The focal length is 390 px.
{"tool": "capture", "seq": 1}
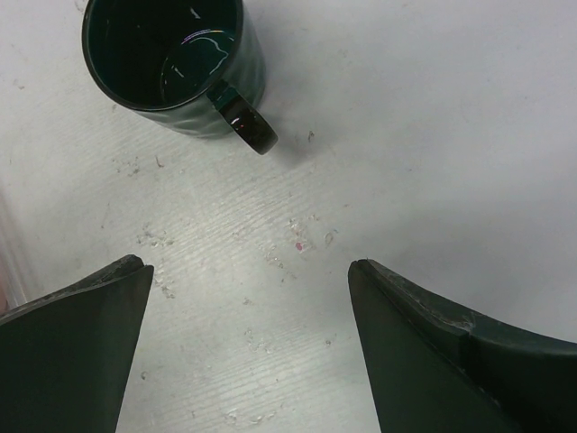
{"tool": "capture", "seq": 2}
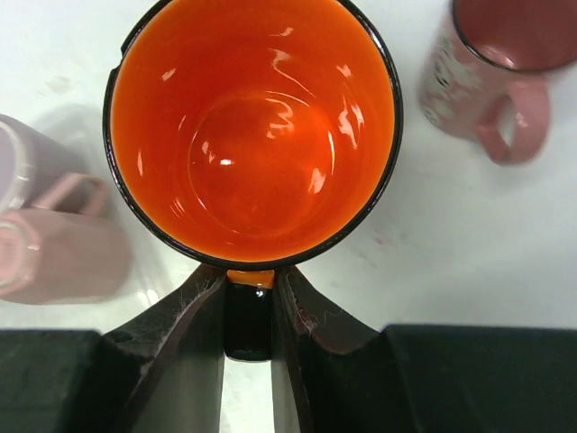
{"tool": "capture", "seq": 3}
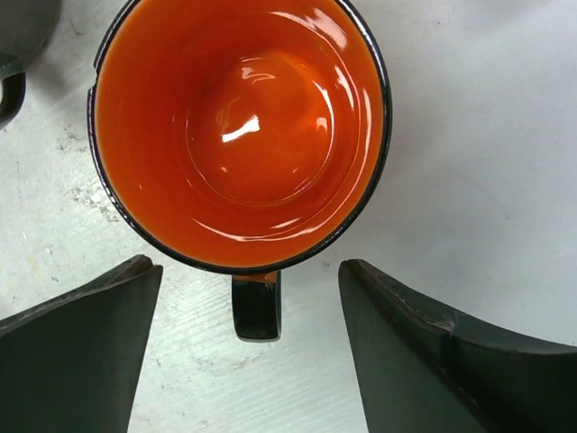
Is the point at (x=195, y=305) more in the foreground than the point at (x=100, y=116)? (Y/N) N
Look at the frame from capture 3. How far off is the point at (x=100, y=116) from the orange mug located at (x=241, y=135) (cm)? 8.1 cm
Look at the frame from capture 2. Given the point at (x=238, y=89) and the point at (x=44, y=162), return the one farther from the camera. the point at (x=44, y=162)
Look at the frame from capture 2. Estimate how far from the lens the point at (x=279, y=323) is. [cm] 10.9 cm
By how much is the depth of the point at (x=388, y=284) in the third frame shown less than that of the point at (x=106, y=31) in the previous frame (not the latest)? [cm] 29.4 cm
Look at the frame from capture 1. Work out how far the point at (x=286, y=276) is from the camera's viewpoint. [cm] 26.8 cm
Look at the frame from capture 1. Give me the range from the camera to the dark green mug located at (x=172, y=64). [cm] 27.3 cm
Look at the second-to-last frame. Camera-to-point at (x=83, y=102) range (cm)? 39.8 cm
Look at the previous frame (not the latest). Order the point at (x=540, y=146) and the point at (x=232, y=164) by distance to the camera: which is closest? the point at (x=232, y=164)
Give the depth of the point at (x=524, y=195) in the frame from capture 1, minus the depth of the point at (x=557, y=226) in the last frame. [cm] 5.2 cm
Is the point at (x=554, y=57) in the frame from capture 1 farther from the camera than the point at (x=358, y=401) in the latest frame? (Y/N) Y
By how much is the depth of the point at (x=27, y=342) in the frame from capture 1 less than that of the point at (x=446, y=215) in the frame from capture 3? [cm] 13.1 cm
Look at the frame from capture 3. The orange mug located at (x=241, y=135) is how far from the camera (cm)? 18.4 cm
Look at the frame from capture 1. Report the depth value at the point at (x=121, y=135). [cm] 28.5 cm
